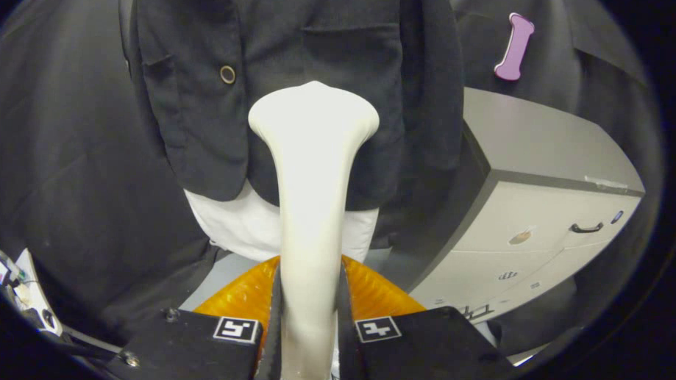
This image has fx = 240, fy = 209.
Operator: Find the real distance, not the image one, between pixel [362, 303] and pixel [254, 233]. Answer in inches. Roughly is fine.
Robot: 12 in.
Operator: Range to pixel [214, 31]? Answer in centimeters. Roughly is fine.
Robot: 17 cm.
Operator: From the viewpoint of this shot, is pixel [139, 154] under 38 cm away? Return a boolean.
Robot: False
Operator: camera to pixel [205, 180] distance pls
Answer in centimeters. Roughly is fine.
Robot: 30 cm.
